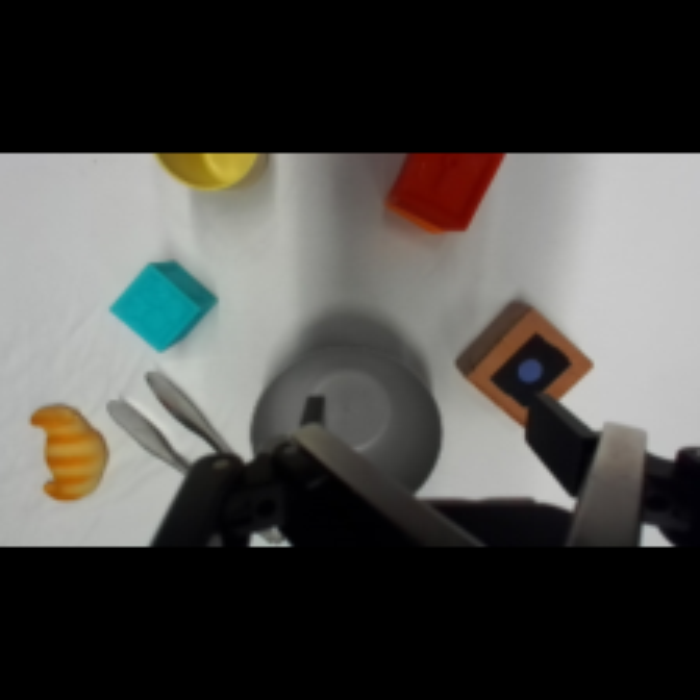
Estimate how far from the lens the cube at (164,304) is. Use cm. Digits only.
32.3
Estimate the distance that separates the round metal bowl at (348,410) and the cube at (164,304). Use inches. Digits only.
8.0
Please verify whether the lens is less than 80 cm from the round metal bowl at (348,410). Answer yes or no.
yes
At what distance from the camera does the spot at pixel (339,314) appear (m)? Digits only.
0.378
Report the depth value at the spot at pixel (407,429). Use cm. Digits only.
38.6
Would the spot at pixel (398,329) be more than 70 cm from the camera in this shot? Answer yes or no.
no
